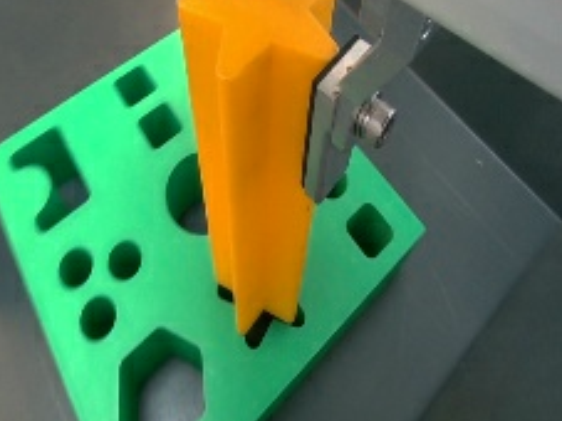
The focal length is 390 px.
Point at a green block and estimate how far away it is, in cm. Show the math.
Pixel: (92, 196)
Endpoints: (20, 135), (293, 383)
Size in the image = √((293 - 20)² + (383 - 135)²) = 369 px
Physical size ≈ 23.7 cm
Depth = focal length × physical size / size in the image = 390 × 23.7 / 369 = 25.0 cm
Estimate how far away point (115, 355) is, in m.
0.226
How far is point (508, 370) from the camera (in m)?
0.248
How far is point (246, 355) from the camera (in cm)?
22.8
